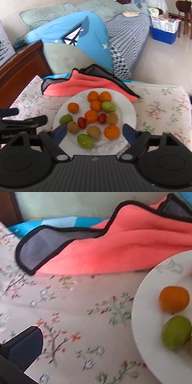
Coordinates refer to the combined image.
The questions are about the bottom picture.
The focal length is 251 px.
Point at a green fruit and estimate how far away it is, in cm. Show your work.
Position in the image: (176, 332)
Endpoints: (167, 348), (185, 317)
Size in the image = sqrt((185 - 167)^2 + (348 - 317)^2) = 36 px
True size: about 3.4 cm
Distance from the camera = focal length * true size / size in the image = 251 * 3.4 / 36 = 23.7 cm
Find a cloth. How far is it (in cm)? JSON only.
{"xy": [18, 292], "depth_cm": 30.1}
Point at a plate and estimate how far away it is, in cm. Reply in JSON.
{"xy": [152, 292], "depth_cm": 27.3}
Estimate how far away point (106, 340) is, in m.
0.25
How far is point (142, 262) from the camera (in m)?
0.31
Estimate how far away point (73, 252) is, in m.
0.29
